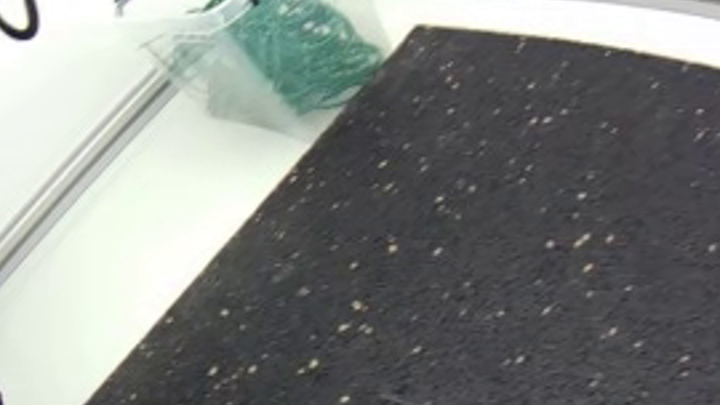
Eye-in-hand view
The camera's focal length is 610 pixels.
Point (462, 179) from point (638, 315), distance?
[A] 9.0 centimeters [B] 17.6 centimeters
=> [B] 17.6 centimeters
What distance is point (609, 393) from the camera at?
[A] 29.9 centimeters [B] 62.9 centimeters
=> [A] 29.9 centimeters
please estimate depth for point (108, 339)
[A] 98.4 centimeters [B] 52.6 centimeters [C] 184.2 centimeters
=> [B] 52.6 centimeters
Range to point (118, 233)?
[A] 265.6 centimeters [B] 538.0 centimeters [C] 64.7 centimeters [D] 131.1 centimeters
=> [C] 64.7 centimeters
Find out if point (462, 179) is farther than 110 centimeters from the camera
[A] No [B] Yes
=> [A] No
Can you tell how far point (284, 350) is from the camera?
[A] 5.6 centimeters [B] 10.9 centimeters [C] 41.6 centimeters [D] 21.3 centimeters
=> [C] 41.6 centimeters
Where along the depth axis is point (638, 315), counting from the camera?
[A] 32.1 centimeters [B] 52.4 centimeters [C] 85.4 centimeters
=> [A] 32.1 centimeters
